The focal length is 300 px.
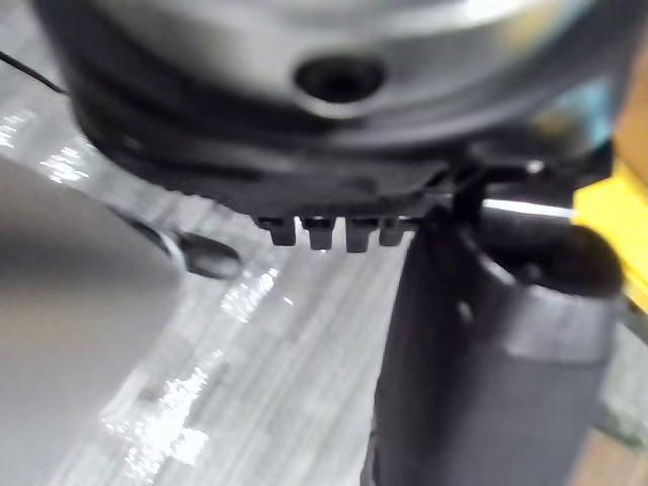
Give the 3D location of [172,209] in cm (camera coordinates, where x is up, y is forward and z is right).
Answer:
(10.0, 57.3, -31.3)

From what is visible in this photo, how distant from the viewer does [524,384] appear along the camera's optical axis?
0.156 feet

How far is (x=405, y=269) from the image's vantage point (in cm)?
7.0

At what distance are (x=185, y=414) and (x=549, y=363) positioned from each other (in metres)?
0.710

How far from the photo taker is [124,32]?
0.038 metres

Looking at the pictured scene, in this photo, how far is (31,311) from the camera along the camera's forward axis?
0.147 m

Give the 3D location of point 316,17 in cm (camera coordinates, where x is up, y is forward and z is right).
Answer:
(3.0, 3.7, -0.3)

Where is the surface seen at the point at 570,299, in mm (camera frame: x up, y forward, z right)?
(-5, 42, 32)

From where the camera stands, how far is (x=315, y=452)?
0.703 metres

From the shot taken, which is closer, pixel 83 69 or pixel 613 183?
pixel 83 69

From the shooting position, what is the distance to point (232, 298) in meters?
0.611

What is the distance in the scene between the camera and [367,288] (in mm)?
703

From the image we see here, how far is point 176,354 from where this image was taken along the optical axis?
0.585m

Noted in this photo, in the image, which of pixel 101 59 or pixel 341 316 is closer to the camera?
pixel 101 59

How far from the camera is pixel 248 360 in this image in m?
0.632

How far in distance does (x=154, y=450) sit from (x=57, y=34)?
746 millimetres

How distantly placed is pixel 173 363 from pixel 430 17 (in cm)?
67.7

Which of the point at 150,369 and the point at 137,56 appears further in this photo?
the point at 150,369

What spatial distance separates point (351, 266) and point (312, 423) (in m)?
0.369

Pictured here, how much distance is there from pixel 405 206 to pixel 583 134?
0.033m

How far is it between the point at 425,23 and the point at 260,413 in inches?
28.83
